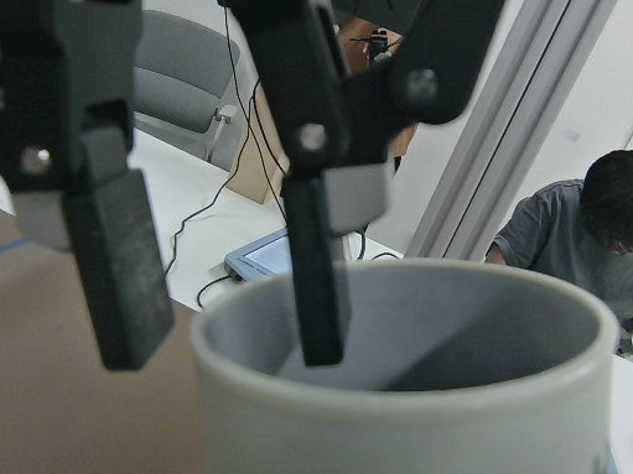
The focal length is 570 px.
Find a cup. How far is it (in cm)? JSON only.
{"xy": [463, 399], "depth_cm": 9.6}
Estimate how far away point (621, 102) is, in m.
2.19
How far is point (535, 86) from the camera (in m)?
0.44
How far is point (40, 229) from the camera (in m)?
0.12
